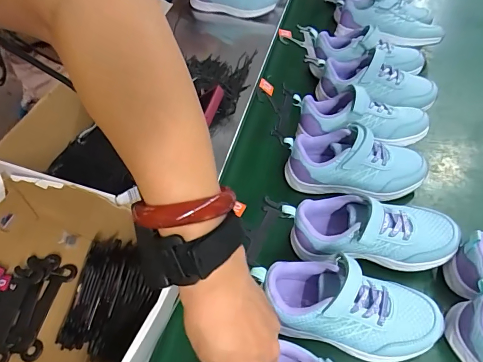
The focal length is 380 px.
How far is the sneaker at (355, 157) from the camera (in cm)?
50.4
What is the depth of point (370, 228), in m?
0.405
